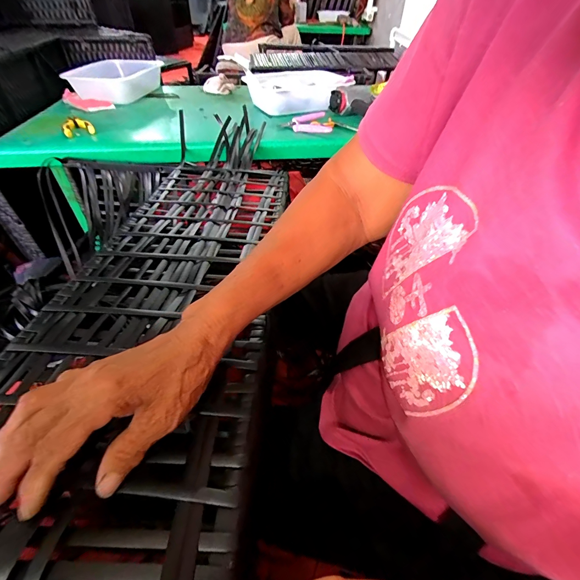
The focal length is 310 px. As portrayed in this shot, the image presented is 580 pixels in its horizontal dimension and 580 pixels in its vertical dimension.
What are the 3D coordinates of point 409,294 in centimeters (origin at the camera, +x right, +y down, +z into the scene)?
(7.8, 0.3, 20.3)

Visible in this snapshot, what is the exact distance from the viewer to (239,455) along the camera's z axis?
22.3 centimetres

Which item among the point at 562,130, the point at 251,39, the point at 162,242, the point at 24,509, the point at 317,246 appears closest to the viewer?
the point at 562,130

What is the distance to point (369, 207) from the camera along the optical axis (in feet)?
0.967

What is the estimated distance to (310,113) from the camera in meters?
0.837

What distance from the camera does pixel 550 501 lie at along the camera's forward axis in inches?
6.05

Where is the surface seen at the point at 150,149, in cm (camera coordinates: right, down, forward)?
(-31.0, -31.2, 69.0)

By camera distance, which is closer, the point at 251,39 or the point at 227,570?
the point at 227,570

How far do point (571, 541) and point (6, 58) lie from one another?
1.211 metres

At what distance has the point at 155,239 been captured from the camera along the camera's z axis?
43.9 cm

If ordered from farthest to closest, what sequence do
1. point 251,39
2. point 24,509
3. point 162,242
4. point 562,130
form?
1. point 251,39
2. point 162,242
3. point 24,509
4. point 562,130

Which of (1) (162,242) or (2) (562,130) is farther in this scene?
(1) (162,242)

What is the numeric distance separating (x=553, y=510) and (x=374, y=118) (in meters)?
0.277

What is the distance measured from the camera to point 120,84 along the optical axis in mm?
852

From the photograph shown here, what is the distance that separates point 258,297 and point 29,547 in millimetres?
205

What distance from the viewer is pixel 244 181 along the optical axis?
2.057 ft

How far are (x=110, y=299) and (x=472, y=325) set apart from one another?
0.347 m

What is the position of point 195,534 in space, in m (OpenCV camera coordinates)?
(-0.057, 0.148, 0.187)

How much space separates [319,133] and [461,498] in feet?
2.419

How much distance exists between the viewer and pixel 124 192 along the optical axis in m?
0.710

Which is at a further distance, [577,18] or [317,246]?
[317,246]

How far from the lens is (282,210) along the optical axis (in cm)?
53.8

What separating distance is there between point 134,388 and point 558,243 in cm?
22.8
